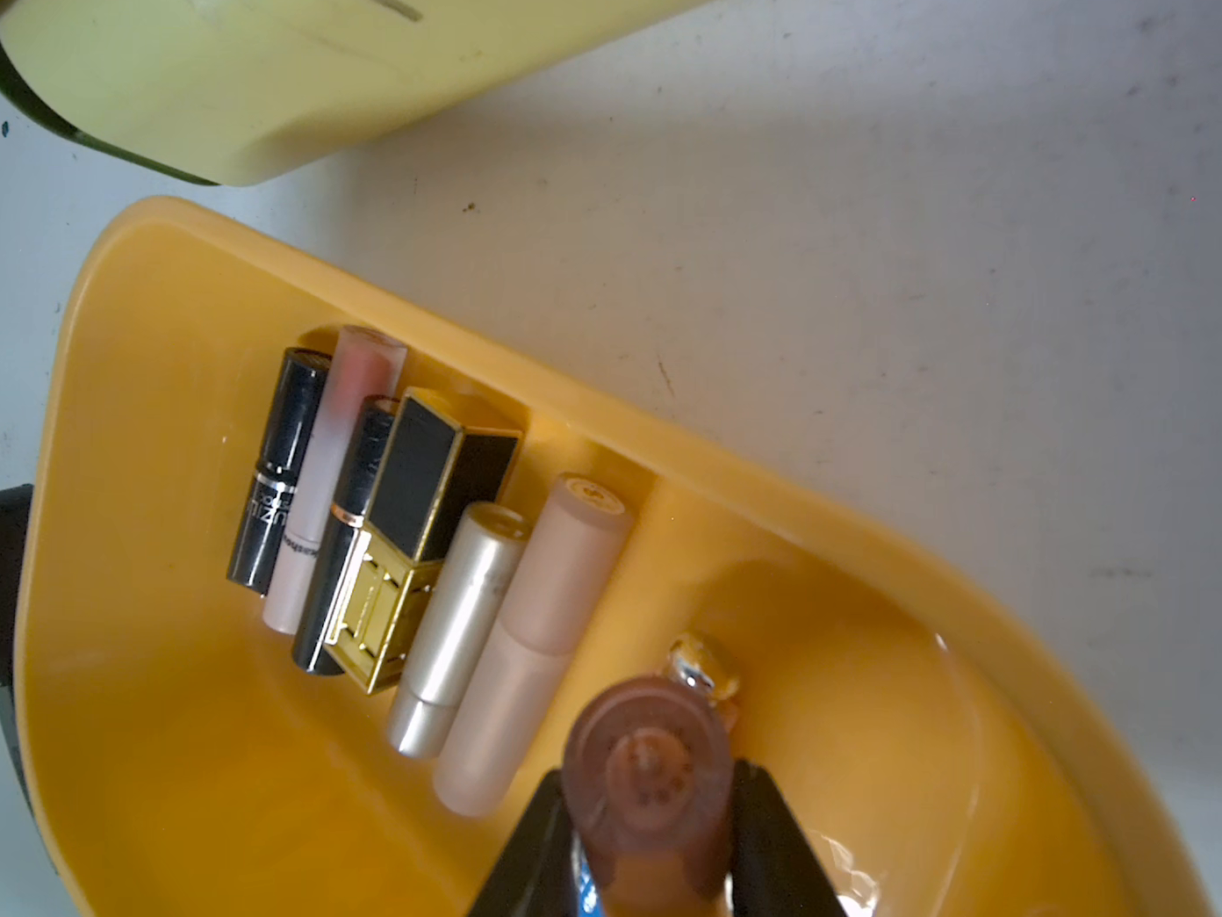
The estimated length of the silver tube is sixty-seven millimetres.
